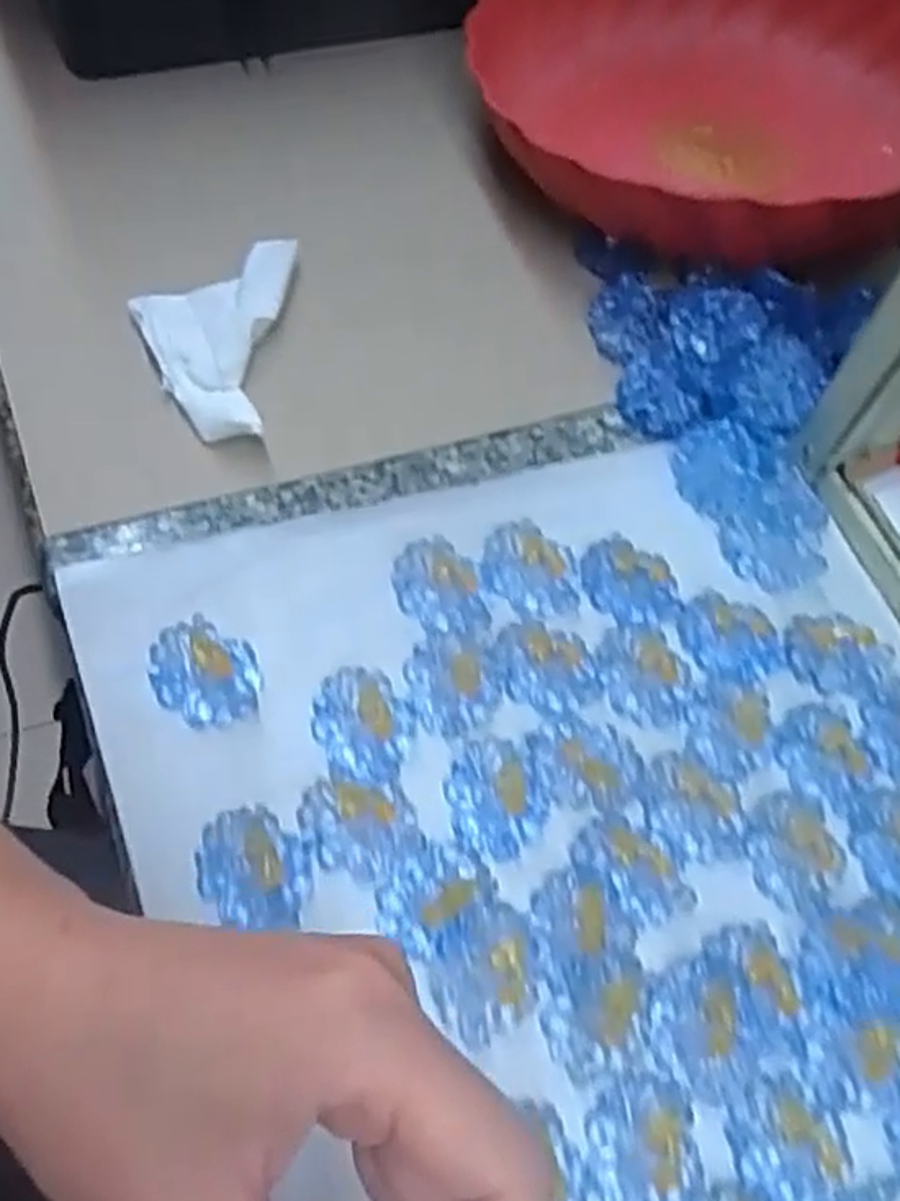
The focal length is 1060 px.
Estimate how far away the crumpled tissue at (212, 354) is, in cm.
40.5
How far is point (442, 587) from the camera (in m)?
0.366
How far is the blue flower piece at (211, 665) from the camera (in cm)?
34.1
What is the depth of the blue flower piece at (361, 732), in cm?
34.1
